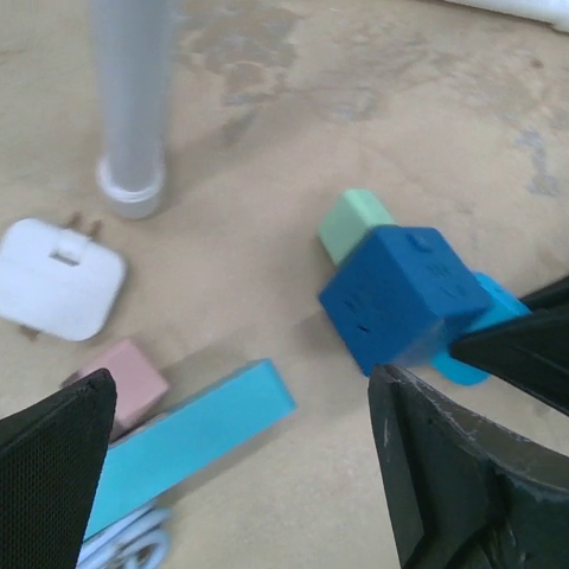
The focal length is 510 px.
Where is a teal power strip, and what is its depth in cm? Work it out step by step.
Location: (225, 415)
Edge pixels: (160, 419), (192, 473)
Apparent size = √((192 − 160)² + (473 − 419)²) = 63 px
Physical size ≈ 3.1 cm
Distance from the camera = focal length × physical size ÷ apparent size = 510 × 3.1 ÷ 63 = 25.1 cm
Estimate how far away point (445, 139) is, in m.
0.378
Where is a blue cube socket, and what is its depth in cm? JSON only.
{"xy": [403, 296], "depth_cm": 25.6}
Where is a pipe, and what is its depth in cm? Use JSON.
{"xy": [138, 109], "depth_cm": 18.2}
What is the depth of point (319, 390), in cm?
32.5
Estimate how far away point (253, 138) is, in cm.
33.9
